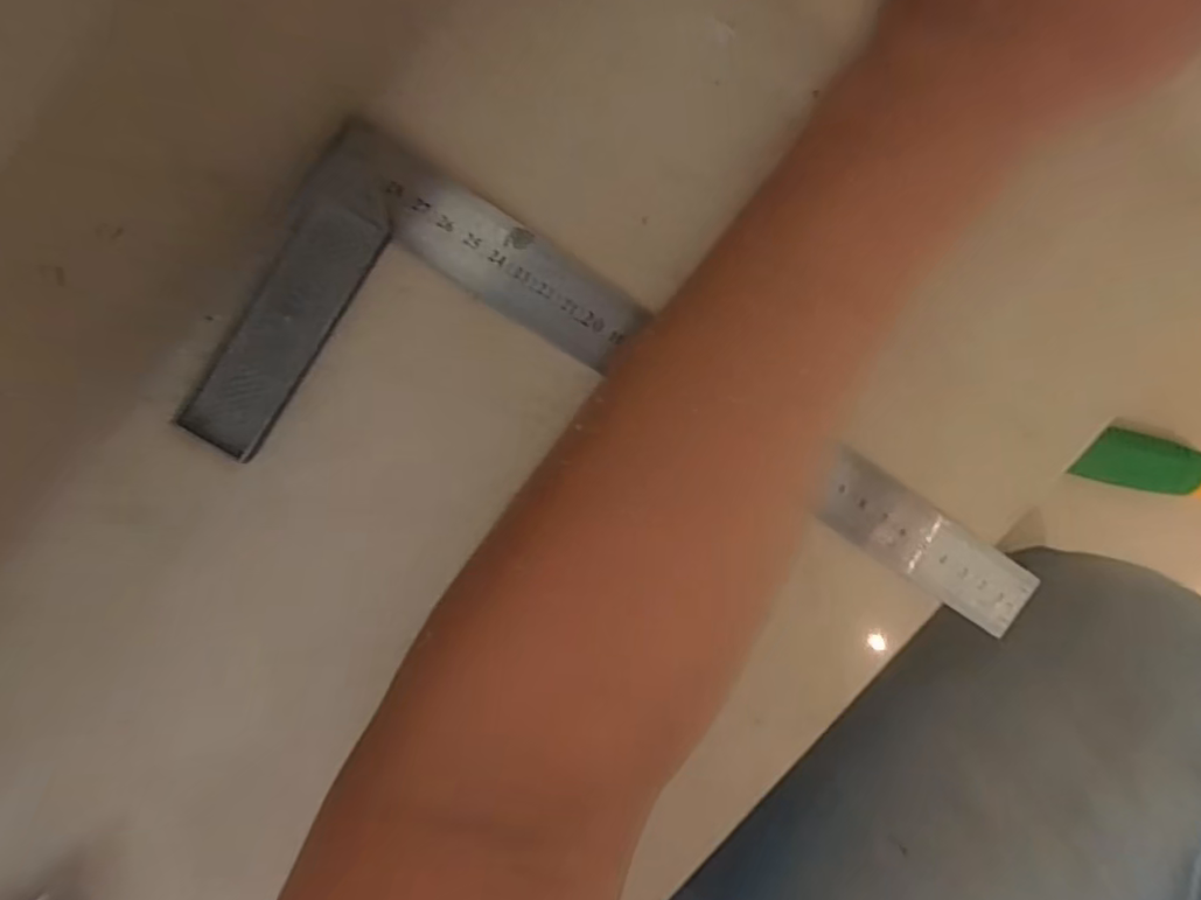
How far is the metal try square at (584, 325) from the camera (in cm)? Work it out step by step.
Endpoints: (291, 217), (1011, 628)
Real span ~ 29.7 cm
Apparent span = sqrt((1011 - 291)**2 + (628 - 217)**2) = 829 px
Focal length ~ 690 px
Distance from the camera = focal length * real span / apparent span = 690 * 29.7 / 829 = 24.7 cm
